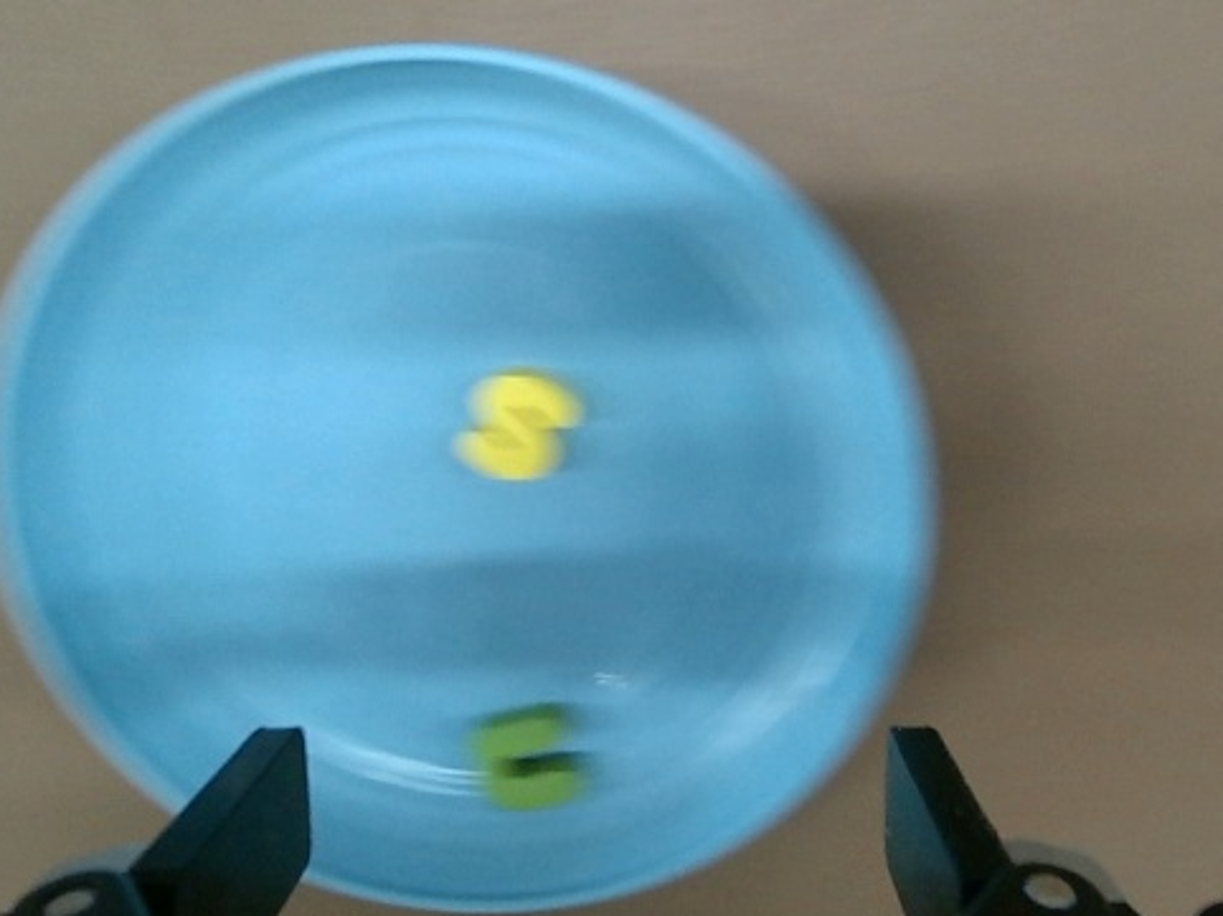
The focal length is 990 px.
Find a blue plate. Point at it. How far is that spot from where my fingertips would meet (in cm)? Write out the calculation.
Where the fingertips would meet: at (600, 748), depth ~ 16.4 cm
Blue plate: at (148, 265), depth ~ 20.3 cm
Ahead = object depth - fingertip depth = 20.3 - 16.4 = 3.9 cm
Right of the fingertips ~ -9.7 cm
Down from the fingertips ~ -8.5 cm
Distance = sqrt(ahead**2 + right**2 + down**2) = sqrt(3.9**2 + (-9.7)**2 + (-8.5)**2) = 13.5 cm
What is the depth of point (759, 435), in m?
0.219
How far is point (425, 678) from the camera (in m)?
0.237
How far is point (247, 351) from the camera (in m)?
0.215
